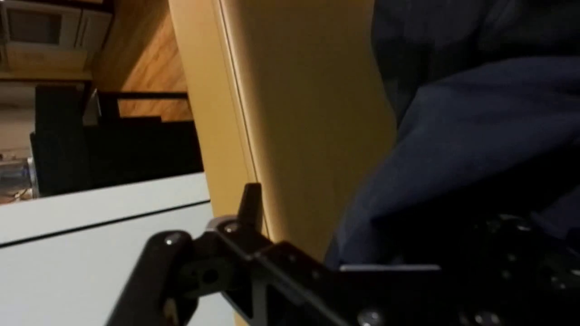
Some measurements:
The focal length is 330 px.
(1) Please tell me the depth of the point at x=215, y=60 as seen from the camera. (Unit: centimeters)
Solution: 27.5
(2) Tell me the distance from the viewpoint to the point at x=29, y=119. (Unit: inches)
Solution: 142.7
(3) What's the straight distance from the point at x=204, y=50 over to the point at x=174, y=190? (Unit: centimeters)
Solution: 115.5
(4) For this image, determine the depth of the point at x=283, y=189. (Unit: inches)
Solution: 10.2
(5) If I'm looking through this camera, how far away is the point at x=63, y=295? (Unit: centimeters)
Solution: 112.1
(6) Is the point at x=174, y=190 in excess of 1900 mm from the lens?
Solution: nope
